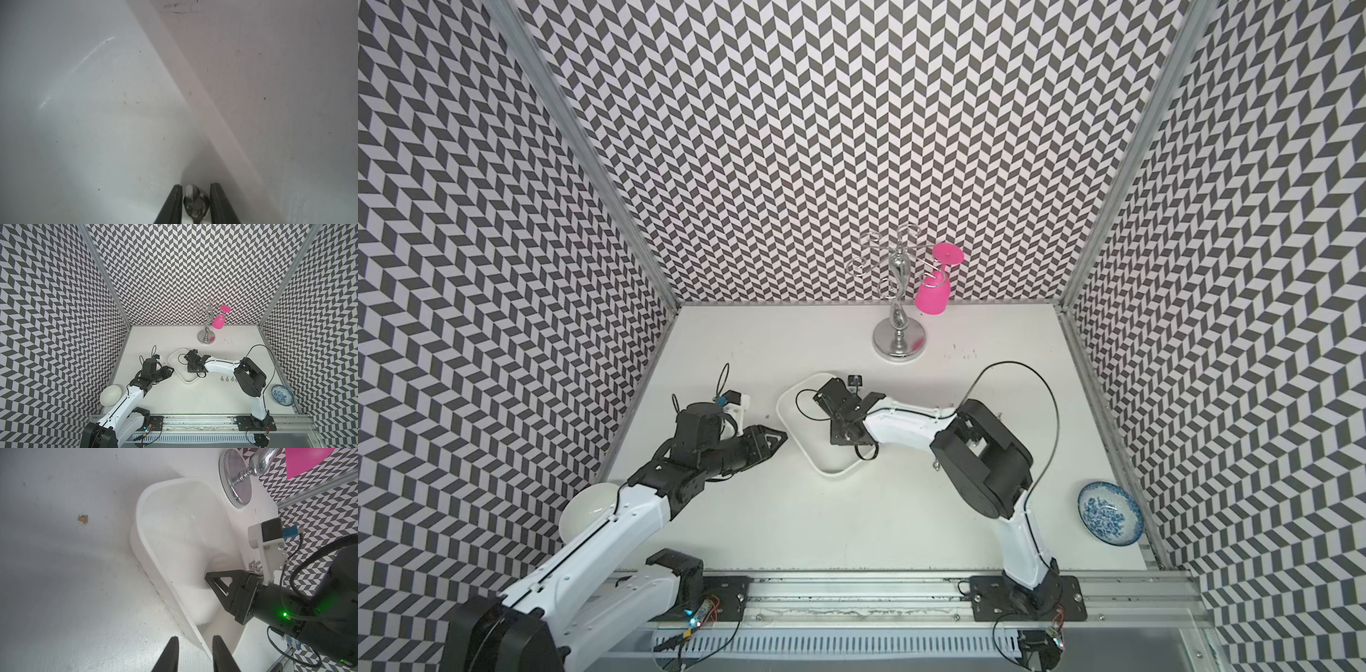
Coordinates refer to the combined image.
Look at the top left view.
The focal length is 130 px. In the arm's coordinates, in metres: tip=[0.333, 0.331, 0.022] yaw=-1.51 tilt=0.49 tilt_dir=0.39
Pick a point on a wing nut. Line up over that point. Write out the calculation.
Wing nut: at (195, 202)
Going straight down, the gripper lands at: (188, 187)
Error right in the image ≈ 0.006 m
Error up in the image ≈ -0.004 m
Image right, in the arm's axes = (cos(yaw), sin(yaw)) = (cos(-1.51), sin(-1.51)) = (0.061, -0.998)
Image up, in the arm's axes = (-sin(yaw), cos(yaw)) = (0.998, 0.061)
Move = error right × image right + error up × image up = 0.006 × (0.061, -0.998) + (-0.004) × (0.998, 0.061) = (-0.004, -0.006) m
Goal = tip + move = (0.333, 0.331) + (-0.004, -0.006) = (0.329, 0.325) m
Length of the move = √((-0.004)² + (-0.006)²) = 0.007 m
Lined up already (within 0.02 m)? 0.007 < 0.02, so yes
